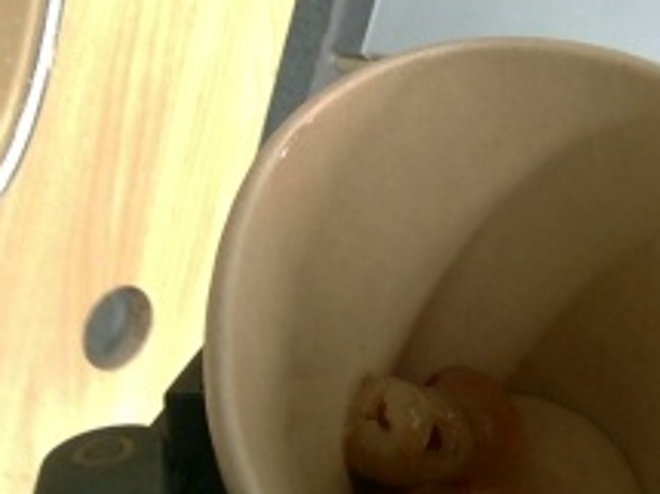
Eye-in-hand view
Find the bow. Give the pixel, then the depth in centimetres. There isn't a bow in this view.
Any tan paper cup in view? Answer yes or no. yes
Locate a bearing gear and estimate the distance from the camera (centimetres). I don't see any bearing gear in this image.
